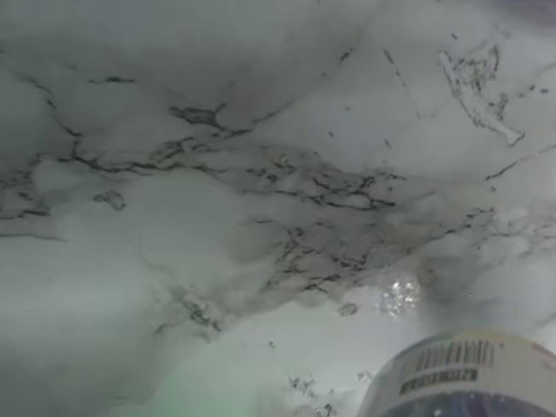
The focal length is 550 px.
Which has the larger depth value, the spot at pixel x=16, y=361 or the spot at pixel x=347, y=76?
A. the spot at pixel x=347, y=76
B. the spot at pixel x=16, y=361

B.

Guess how far the spot at pixel x=132, y=81 is from the lens.
A. 29 centimetres
B. 18 centimetres

B.

Out of the spot at pixel x=119, y=293 and the spot at pixel x=455, y=204, which one is the farther away?
A. the spot at pixel x=119, y=293
B. the spot at pixel x=455, y=204

A.

The spot at pixel x=57, y=119 is how far from the camera?
A. 20 centimetres
B. 12 centimetres

A.

